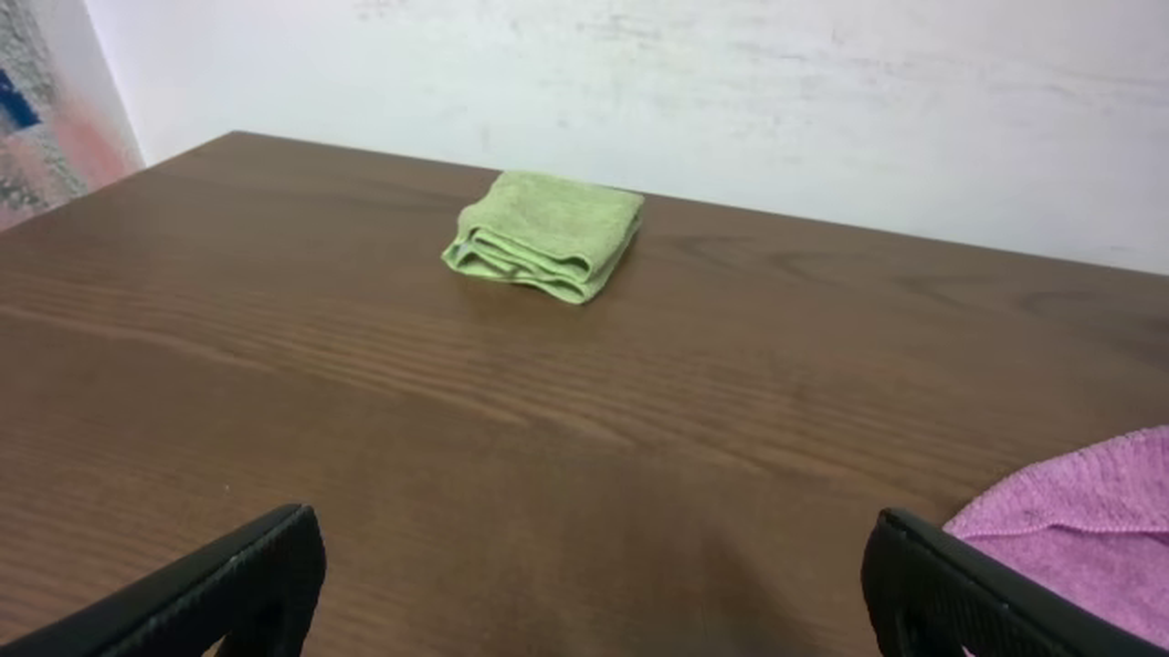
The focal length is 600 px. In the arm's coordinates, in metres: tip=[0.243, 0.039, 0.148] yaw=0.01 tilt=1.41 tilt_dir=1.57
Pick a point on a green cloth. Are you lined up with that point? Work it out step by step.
Green cloth: at (550, 227)
Going straight down, the gripper lands: below the picture
Error right in the picture: about -0.020 m
Error up in the picture: about 0.371 m
Picture right, in the arm's axes = (cos(yaw), sin(yaw)) = (cos(0.01), sin(0.01)) = (1.000, 0.010)
Picture up, in the arm's axes = (-sin(yaw), cos(yaw)) = (-0.010, 1.000)
Move = error right * picture right + error up * picture up = -0.020 * (1.000, 0.010) + 0.371 * (-0.010, 1.000) = (-0.024, 0.371) m
New position = tip + move = (0.243, 0.039) + (-0.024, 0.371) = (0.219, 0.410) m
Length of the move = sqrt((-0.024)^2 + 0.371^2) = 0.372 m
Lined up (within 0.02 m)? 0.372 >= 0.02, so no
